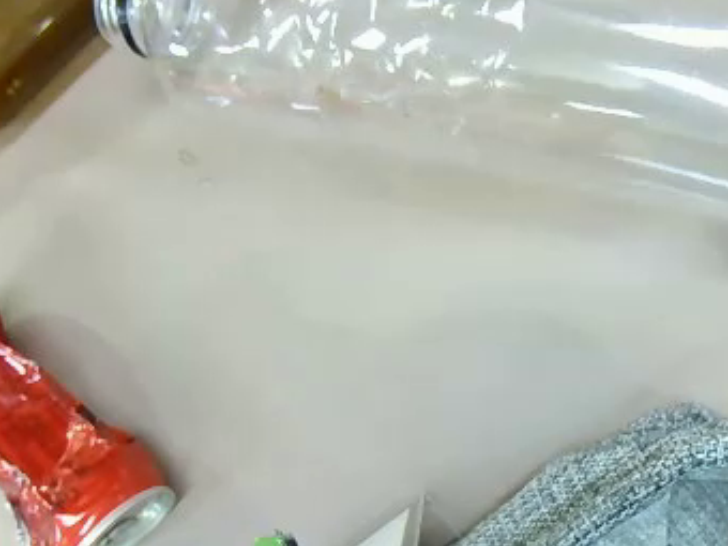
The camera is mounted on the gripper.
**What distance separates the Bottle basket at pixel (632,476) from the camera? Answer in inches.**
Depth: 6.1 inches.

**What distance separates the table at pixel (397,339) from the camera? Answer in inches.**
Depth: 10.0 inches.

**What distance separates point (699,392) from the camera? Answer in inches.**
Depth: 8.7 inches.

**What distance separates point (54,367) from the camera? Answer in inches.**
Depth: 11.5 inches.

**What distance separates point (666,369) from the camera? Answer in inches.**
Depth: 8.9 inches.

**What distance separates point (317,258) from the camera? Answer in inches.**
Depth: 10.5 inches.

